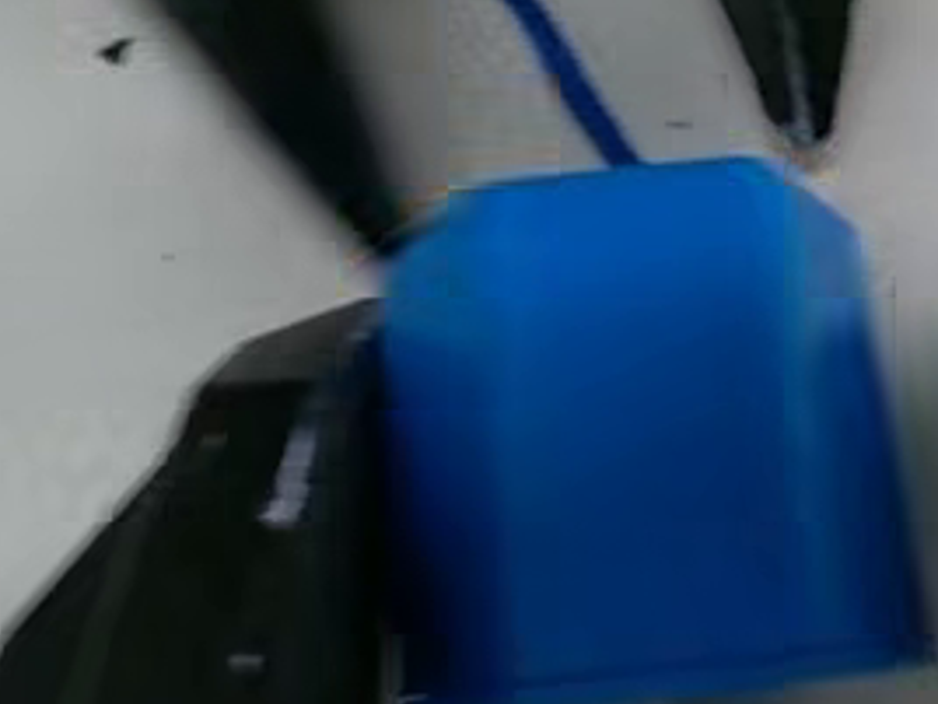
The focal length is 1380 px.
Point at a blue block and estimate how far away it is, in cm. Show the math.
Position in the image: (642, 443)
Edge pixels: (621, 168), (667, 698)
Span in the image = √((667 − 621)² + (698 − 168)²) = 532 px
Physical span ≈ 3.0 cm
Distance from the camera = focal length × physical span ÷ span in the image = 1380 × 3.0 ÷ 532 = 7.8 cm
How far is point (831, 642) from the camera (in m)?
0.074
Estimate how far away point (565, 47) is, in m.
0.110
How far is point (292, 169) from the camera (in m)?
0.091
